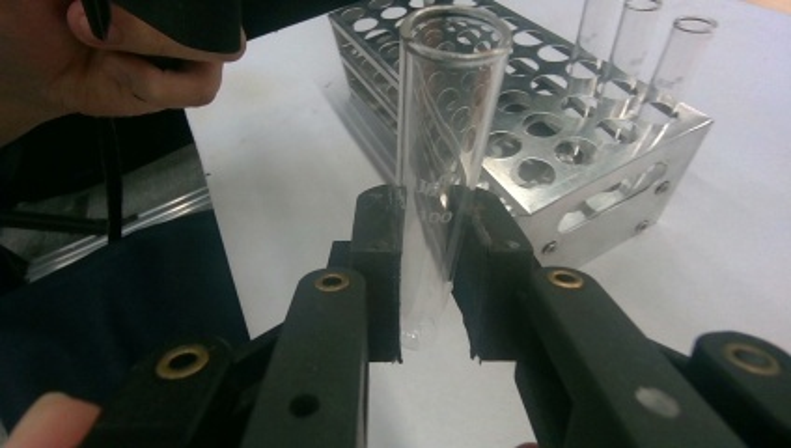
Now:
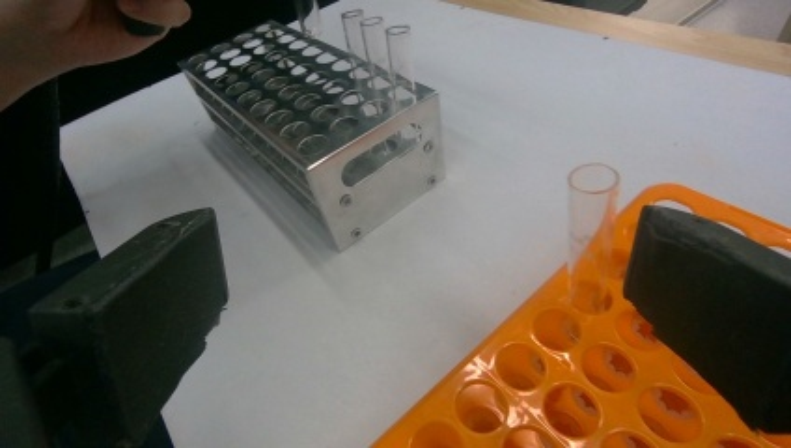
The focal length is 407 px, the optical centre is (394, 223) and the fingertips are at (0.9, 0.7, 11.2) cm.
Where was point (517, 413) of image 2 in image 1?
out of view
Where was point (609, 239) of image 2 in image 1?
out of view
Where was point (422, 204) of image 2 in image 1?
[624, 253]
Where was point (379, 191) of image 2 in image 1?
[586, 237]
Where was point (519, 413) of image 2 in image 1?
out of view
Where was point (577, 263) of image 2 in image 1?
out of view
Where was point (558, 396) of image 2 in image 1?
out of view
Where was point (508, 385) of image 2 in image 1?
out of view
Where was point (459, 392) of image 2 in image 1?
out of view
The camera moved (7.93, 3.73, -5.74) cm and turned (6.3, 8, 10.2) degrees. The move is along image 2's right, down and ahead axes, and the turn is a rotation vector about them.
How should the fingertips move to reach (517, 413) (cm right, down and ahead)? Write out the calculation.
Same point in image 1: out of view, so can't triangulate
Depth by eye ≈ 14.6 cm
Right of the camera = (x - centre x) × depth / focal length = (517 - 394) × 14.6 / 407 = 4.4 cm
Down from the camera = (y - centre y) × depth / focal length = (413 - 223) × 14.6 / 407 = 6.8 cm
Offset = (right, down, depth) - fingertips = (4.4, 6.8, 14.6) - (0.9, 0.7, 11.2) = (3.5, 6.1, 3.4) cm
Between the fingers? no
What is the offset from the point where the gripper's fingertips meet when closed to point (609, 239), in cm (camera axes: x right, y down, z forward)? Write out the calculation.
Same point in image 1: out of view, so can't triangulate
Depth by eye ≈ 14.2 cm
Right of the camera = (x - centre x) × depth / focal length = (609 - 394) × 14.2 / 407 = 7.5 cm
Down from the camera = (y - centre y) × depth / focal length = (239 - 223) × 14.2 / 407 = 0.6 cm
Offset = (right, down, depth) - fingertips = (7.5, 0.6, 14.2) - (0.9, 0.7, 11.2) = (6.6, -0.1, 3.0) cm
Between the fingers? no
